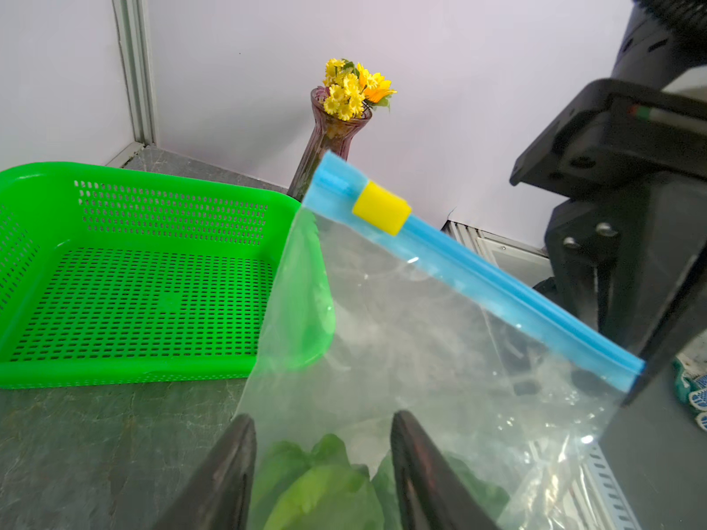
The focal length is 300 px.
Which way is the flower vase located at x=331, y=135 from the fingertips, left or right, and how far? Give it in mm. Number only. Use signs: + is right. 19
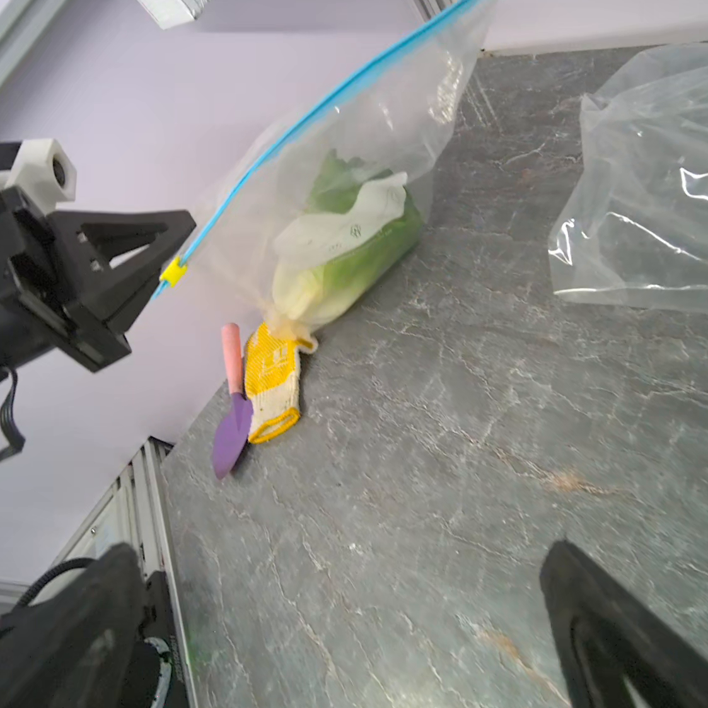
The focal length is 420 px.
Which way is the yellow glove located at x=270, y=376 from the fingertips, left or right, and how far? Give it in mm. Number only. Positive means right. -86
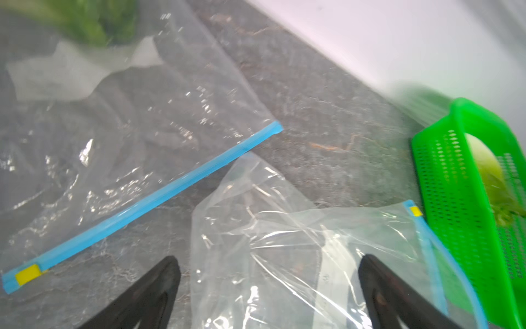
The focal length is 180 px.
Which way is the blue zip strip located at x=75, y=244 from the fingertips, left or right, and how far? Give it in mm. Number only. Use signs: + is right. -154
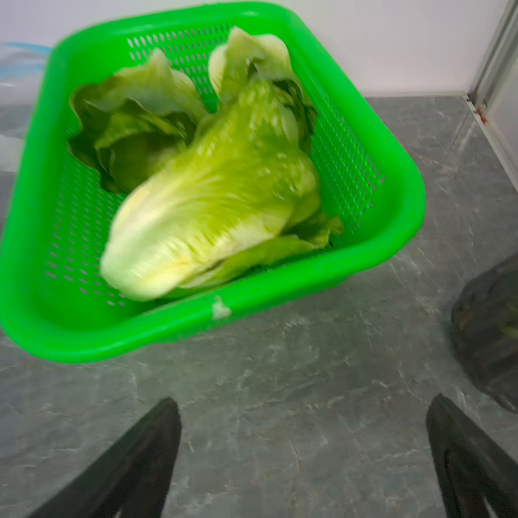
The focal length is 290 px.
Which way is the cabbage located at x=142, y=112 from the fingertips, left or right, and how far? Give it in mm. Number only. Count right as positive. -132
